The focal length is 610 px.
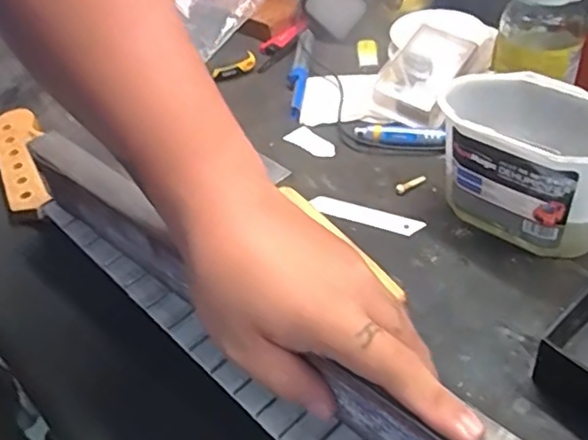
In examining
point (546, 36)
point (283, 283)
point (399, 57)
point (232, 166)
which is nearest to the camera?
point (283, 283)

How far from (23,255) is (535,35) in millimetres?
505

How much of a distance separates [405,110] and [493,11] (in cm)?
20.3

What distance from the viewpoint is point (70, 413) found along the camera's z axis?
16.35 inches

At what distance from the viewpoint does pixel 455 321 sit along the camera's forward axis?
1.394 feet

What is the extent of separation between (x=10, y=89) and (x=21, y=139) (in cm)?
14.9

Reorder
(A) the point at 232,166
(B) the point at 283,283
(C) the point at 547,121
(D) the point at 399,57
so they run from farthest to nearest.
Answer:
(D) the point at 399,57
(C) the point at 547,121
(A) the point at 232,166
(B) the point at 283,283

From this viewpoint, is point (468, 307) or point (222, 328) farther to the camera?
point (468, 307)

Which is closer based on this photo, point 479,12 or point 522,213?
point 522,213

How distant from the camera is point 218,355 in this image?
0.39m

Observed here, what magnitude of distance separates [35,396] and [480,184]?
35.9 cm

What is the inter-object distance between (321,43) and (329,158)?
0.22 m

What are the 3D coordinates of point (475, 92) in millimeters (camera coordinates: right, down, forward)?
(142, -99, 472)

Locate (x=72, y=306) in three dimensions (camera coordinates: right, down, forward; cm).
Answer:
(-16.9, 6.7, 48.6)

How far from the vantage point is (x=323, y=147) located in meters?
0.60

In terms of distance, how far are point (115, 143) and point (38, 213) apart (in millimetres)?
236

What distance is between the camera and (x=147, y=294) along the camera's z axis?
0.45 metres

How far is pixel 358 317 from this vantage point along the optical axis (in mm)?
298

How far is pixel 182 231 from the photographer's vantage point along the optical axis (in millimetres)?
325

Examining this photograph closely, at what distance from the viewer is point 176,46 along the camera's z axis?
1.160 feet

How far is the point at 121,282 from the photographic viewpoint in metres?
0.46

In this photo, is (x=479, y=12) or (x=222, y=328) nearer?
(x=222, y=328)

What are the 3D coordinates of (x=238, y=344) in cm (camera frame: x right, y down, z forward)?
(-2.7, 6.3, 30.9)
